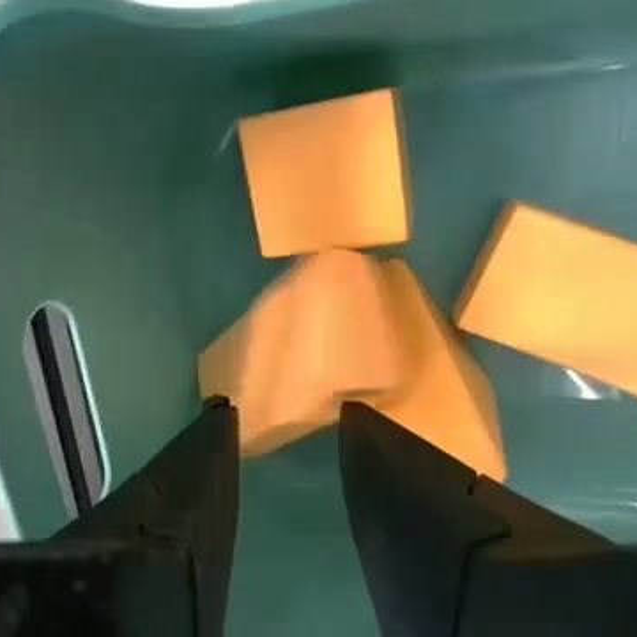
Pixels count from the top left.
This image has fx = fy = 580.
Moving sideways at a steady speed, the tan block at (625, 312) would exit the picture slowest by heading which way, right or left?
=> left
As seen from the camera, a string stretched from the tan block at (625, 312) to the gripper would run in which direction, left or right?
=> left
